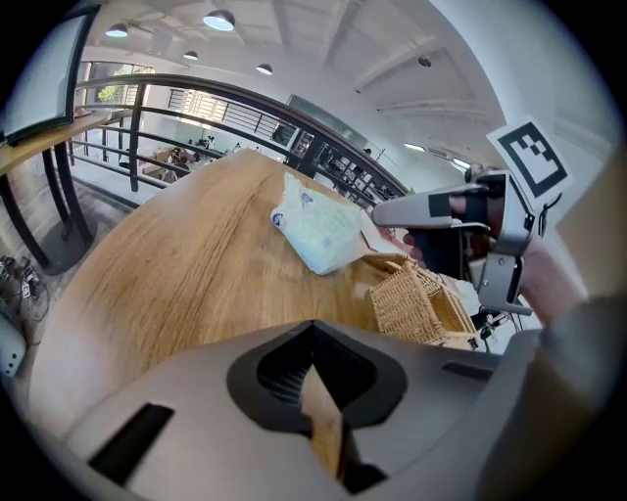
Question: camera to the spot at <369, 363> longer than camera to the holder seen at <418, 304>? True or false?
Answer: False

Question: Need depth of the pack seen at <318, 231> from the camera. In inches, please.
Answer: 8.0

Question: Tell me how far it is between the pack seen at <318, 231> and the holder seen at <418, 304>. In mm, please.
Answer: 169

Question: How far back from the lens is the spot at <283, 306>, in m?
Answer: 0.158

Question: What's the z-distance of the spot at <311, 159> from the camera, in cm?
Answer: 78.2

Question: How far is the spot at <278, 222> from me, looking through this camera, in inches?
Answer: 8.9

